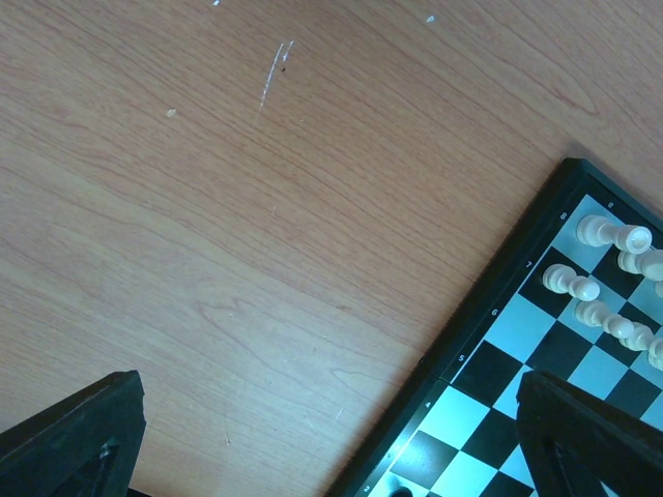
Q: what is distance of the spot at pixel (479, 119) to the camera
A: roughly 21.5 centimetres
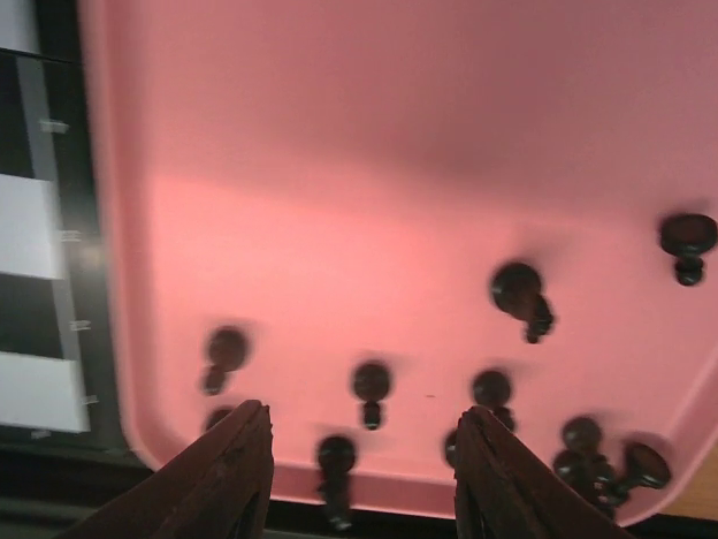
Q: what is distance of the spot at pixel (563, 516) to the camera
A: roughly 5.3 centimetres
